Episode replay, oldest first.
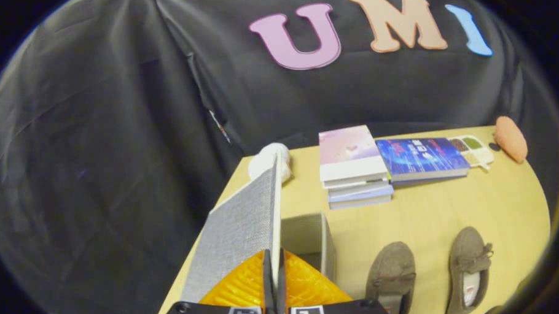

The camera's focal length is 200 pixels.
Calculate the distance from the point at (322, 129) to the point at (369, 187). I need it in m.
Straight line: 0.507 metres.
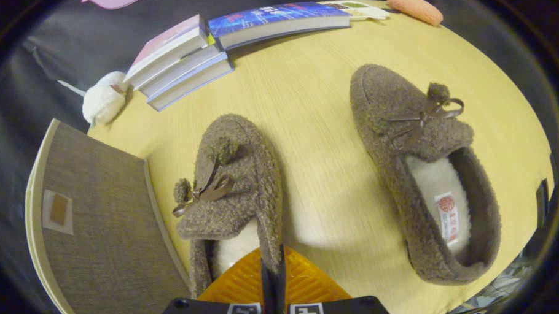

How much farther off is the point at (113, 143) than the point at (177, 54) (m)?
About 0.091 metres further away.
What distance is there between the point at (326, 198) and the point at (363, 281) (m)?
Roughly 0.107 metres in a straight line.
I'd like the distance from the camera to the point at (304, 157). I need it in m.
Estimated at 0.218 metres.
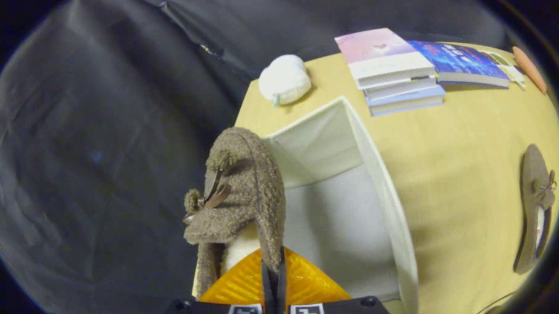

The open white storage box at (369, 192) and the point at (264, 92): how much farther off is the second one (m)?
Close to 0.197 metres.
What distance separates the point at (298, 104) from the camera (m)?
Close to 0.505 metres.
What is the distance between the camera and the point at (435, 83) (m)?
It's 0.264 metres away.
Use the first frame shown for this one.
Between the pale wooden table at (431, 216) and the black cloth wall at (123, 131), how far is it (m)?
They're about 0.869 metres apart.
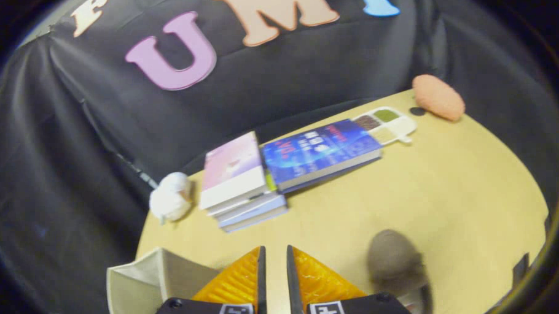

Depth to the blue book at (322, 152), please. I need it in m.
I'd estimate 0.454 metres.
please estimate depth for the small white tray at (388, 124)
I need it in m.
Approximately 0.504 metres.
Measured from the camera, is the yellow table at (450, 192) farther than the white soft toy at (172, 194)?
No
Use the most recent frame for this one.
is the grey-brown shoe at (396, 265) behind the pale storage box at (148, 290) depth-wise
No
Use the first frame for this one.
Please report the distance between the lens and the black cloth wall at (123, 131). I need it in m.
That's 0.479 metres.
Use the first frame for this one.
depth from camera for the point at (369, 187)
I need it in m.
Maybe 0.432 metres.
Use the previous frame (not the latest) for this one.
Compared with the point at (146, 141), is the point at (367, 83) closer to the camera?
Yes
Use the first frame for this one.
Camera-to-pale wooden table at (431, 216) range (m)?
I'd say 0.342 metres.
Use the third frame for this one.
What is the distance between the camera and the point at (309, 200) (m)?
0.331 metres or so.
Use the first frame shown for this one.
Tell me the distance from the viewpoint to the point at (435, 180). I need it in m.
The camera is 0.416 metres from the point at (435, 180).
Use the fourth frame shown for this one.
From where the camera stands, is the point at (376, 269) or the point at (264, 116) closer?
The point at (376, 269) is closest.
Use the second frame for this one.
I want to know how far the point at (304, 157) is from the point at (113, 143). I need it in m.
Approximately 0.415 metres.
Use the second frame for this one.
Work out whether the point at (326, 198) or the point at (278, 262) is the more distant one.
The point at (326, 198) is further away.
